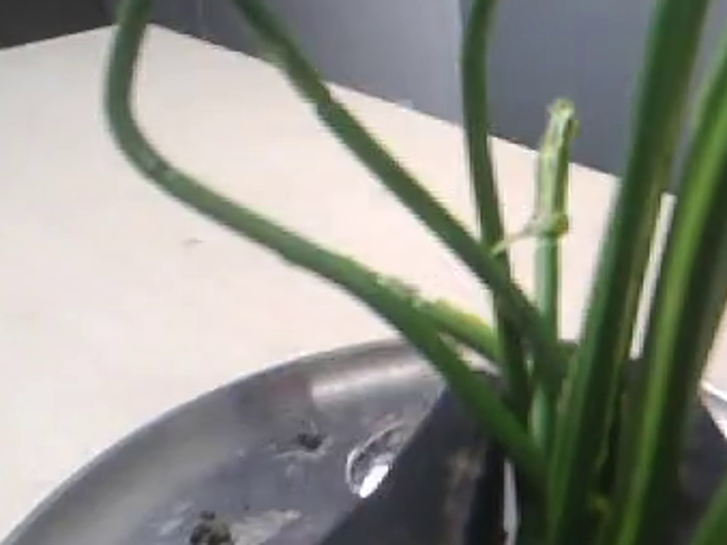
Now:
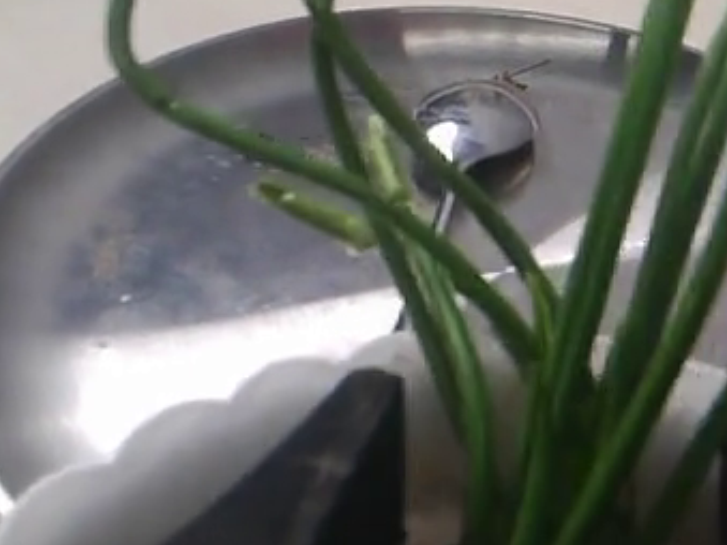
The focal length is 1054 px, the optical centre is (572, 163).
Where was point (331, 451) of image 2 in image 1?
on the gripper
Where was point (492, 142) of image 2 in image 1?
hidden
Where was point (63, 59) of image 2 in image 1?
[18, 454]
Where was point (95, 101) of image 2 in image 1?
[48, 510]
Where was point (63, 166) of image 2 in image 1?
out of view
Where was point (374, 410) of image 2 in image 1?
on the gripper
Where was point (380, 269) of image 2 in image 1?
out of view
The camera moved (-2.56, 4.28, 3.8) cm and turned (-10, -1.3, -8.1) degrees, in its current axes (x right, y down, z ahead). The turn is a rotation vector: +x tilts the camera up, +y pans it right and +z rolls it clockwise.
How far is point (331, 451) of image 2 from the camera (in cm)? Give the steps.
In image 1: it moves with the camera, so can't triangulate
Depth by eye ~ 9.4 cm
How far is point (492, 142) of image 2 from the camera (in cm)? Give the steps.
In image 1: hidden, so can't triangulate
Depth by eye ~ 32.7 cm
